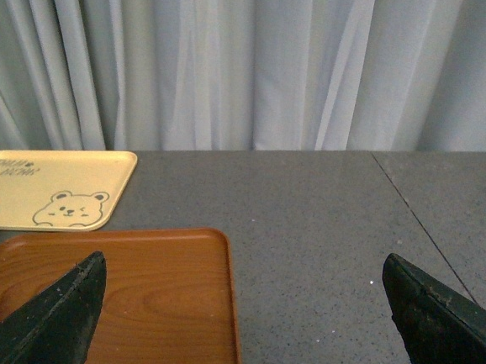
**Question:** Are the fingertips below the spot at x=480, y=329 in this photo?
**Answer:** No.

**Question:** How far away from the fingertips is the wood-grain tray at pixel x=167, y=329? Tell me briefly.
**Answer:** Around 28.4 centimetres to the wood-grain tray at pixel x=167, y=329.

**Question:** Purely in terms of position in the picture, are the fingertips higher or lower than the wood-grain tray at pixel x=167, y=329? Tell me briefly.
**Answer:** The fingertips are higher in the picture.

